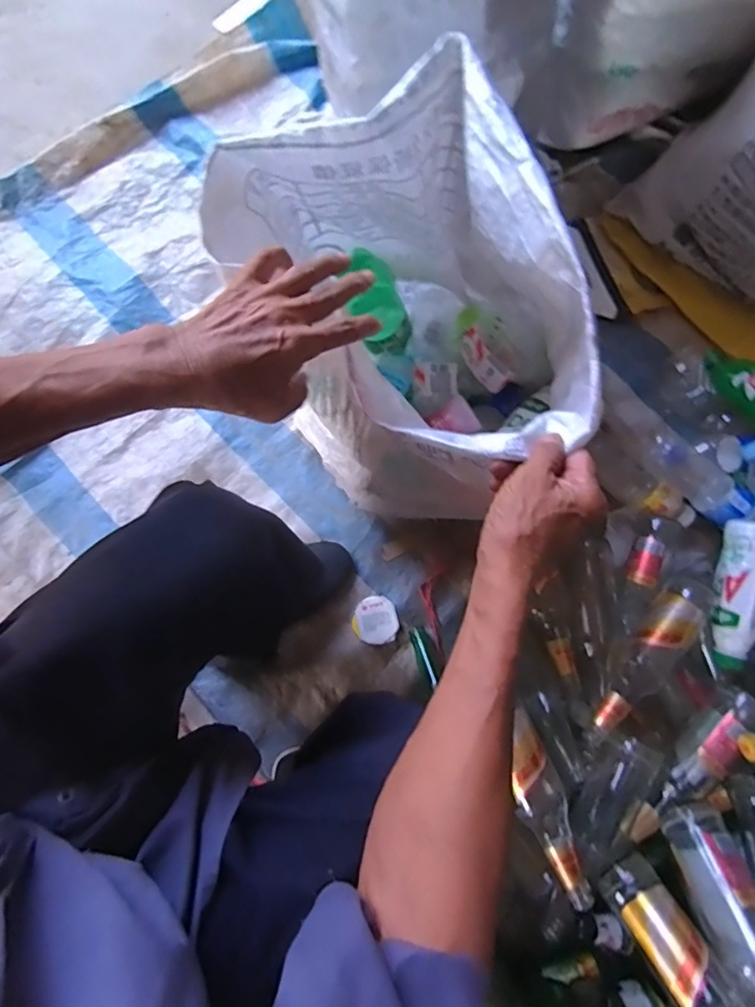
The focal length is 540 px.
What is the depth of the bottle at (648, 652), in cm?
72.5
